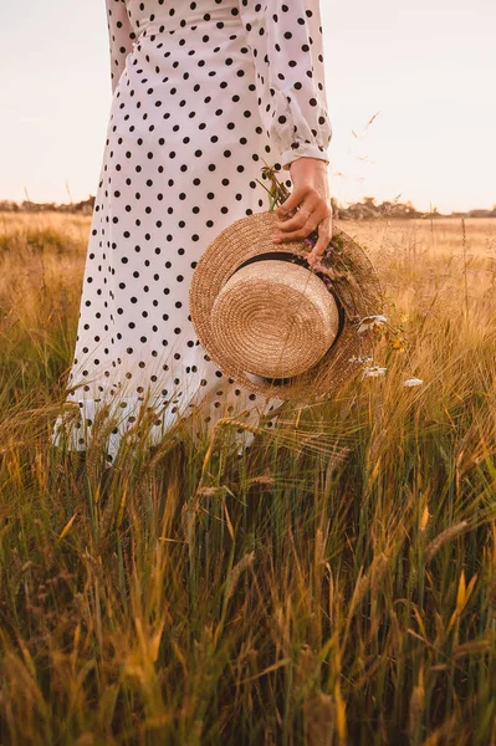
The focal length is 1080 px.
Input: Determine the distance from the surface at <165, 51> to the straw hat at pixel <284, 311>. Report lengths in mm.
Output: around 566 millimetres
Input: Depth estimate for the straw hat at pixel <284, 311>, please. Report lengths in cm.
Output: around 180.4 centimetres
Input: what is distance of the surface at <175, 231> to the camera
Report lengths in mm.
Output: around 2017 millimetres
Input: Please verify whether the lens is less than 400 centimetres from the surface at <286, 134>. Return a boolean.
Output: true
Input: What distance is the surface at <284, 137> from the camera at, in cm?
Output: around 179.8 centimetres
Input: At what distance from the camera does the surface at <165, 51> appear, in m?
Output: around 1.994 metres
